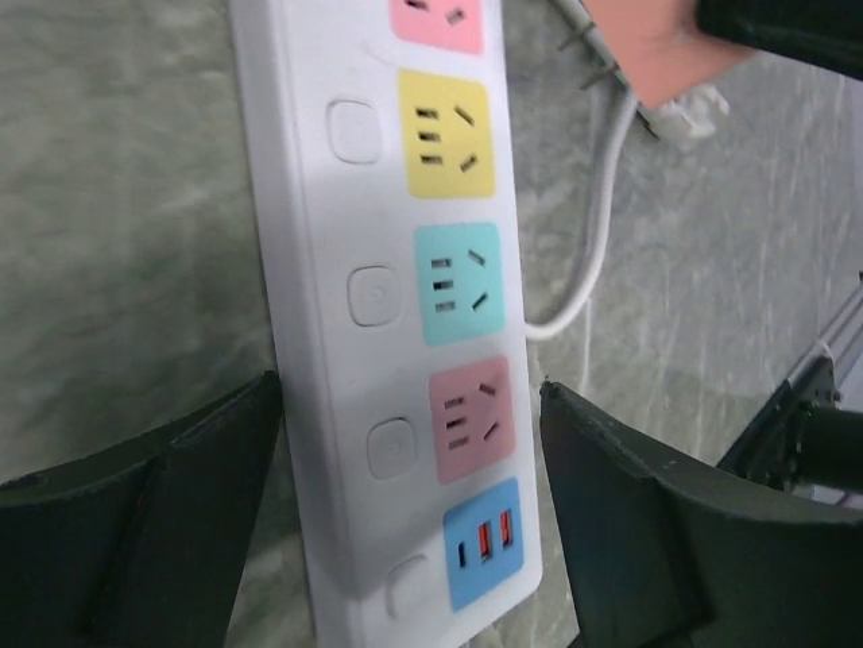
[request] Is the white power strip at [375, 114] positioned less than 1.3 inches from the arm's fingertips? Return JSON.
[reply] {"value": false}
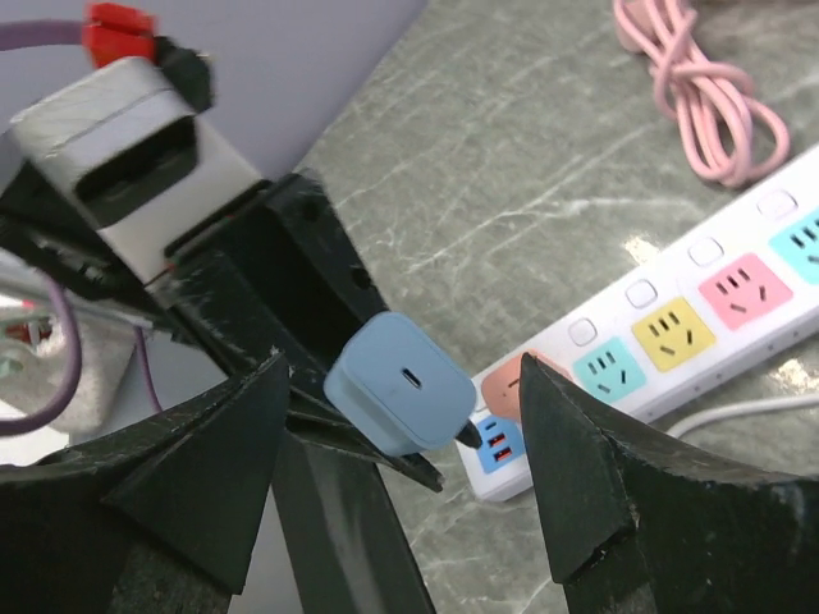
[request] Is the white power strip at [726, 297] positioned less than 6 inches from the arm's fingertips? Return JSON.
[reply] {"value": false}
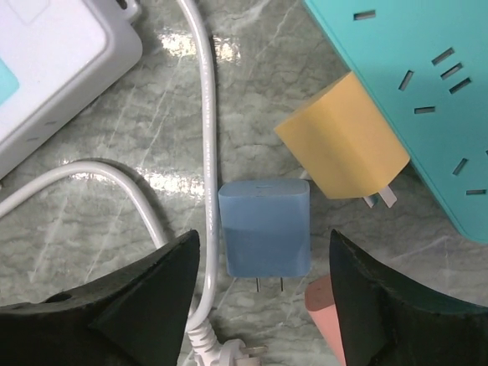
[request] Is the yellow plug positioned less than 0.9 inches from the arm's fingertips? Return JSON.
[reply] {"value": false}
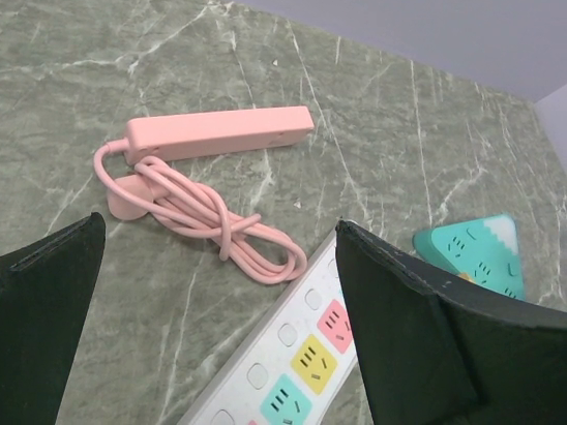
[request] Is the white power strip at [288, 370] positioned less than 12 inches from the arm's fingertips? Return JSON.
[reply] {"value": true}
